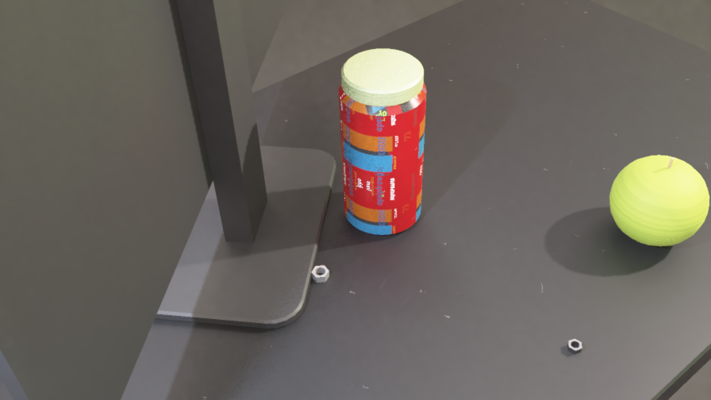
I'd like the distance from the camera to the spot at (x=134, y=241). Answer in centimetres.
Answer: 44.8 cm
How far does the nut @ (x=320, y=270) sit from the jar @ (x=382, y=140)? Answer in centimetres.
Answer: 12.5 cm
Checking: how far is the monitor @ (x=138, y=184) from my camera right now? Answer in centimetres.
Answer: 44.9 cm
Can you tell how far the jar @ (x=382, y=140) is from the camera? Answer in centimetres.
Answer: 57.4 cm
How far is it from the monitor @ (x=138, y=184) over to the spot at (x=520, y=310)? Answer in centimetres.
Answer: 31.2 cm
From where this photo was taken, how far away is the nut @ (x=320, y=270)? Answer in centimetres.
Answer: 61.7 cm
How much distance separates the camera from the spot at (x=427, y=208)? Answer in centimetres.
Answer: 67.6 cm
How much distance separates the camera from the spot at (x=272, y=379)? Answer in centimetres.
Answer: 54.2 cm
